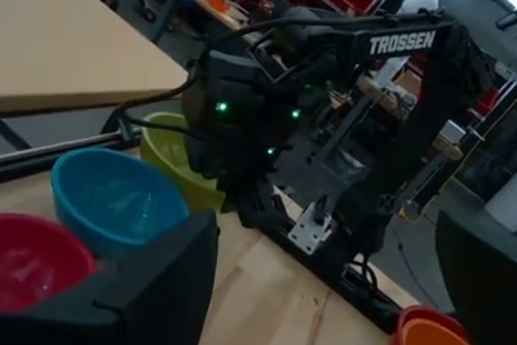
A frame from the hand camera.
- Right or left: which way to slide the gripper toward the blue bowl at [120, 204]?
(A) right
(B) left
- B
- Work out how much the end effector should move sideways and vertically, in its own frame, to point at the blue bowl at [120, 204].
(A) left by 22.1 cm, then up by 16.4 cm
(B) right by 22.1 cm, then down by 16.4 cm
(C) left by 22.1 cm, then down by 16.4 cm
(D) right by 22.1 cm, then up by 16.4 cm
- C
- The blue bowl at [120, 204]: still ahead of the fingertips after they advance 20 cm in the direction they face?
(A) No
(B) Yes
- B
